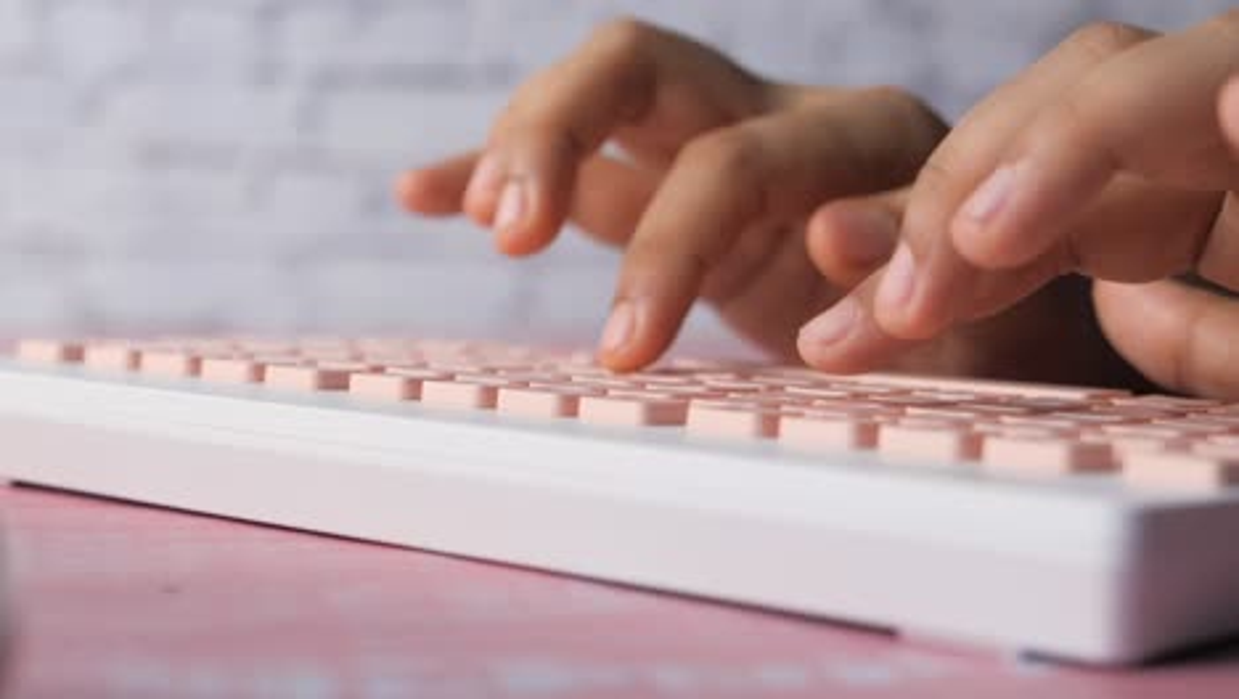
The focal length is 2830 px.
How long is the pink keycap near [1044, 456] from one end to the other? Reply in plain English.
0.7 inches, roughly.
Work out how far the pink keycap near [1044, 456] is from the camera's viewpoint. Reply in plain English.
The camera is 14.6 inches from the pink keycap near [1044, 456].
